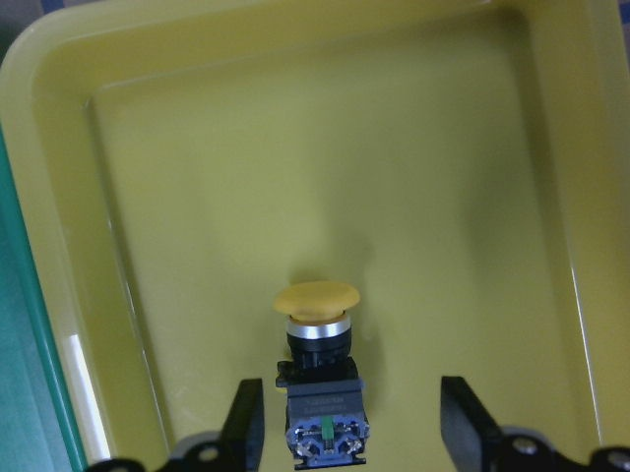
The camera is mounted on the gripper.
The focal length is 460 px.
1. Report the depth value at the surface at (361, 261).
about 22.9cm
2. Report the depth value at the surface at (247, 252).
about 22.6cm
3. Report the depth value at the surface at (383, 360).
about 23.3cm
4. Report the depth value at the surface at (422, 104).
about 22.5cm
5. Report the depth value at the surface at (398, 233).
about 22.9cm
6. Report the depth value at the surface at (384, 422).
about 23.5cm
